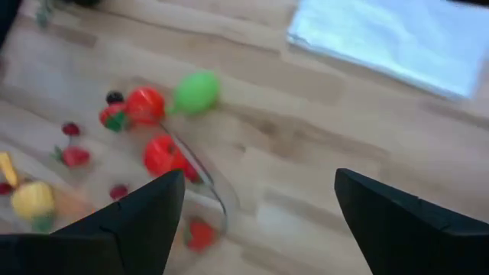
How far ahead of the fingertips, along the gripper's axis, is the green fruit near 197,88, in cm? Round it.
It's 24 cm.
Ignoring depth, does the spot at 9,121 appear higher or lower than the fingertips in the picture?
In the picture, the spot at 9,121 appears higher than the fingertips.
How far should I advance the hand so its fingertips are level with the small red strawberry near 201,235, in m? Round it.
Close to 0.18 m.
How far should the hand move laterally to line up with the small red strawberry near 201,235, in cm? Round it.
Roughly 7 cm left.
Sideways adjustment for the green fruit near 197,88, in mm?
Should be 72 mm left.
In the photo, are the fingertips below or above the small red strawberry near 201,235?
The fingertips appear above the small red strawberry near 201,235 in the photo.
